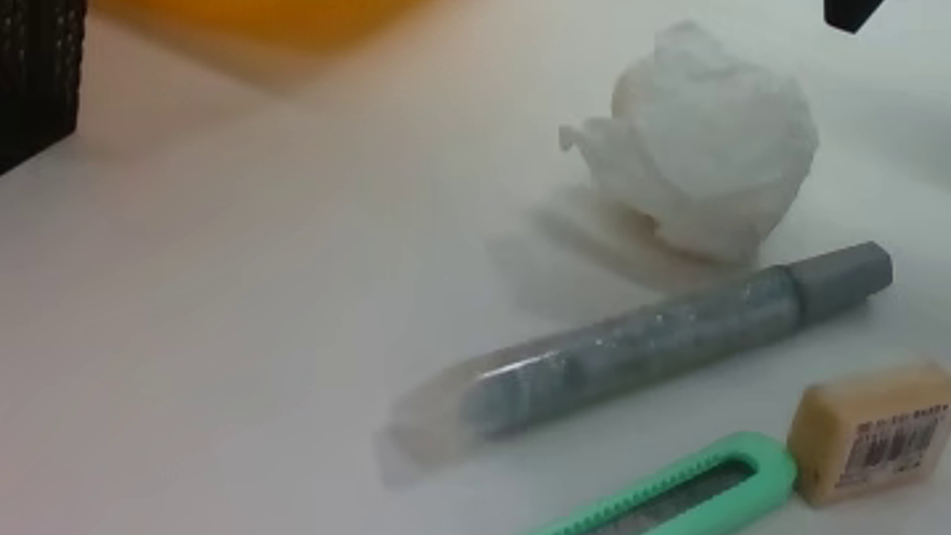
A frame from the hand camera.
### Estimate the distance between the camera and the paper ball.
348 mm.

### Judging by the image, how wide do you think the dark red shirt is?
No dark red shirt in this image.

